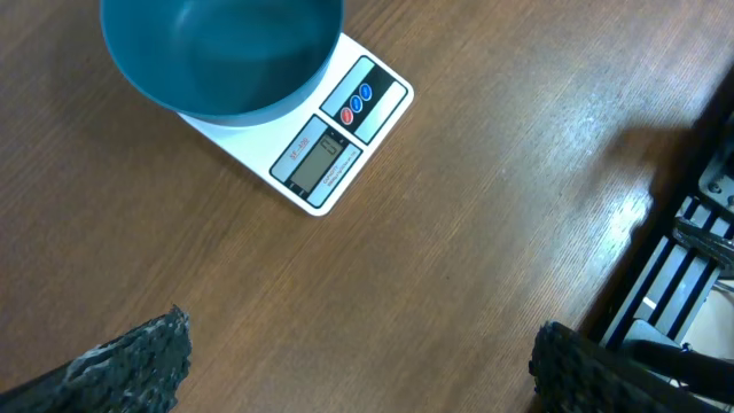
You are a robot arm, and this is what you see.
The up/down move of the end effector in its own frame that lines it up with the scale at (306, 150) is 3 centimetres down.
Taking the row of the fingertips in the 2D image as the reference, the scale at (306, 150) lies above it.
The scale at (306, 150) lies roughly 26 centimetres from the fingertips.
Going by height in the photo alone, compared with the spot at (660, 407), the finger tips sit higher.
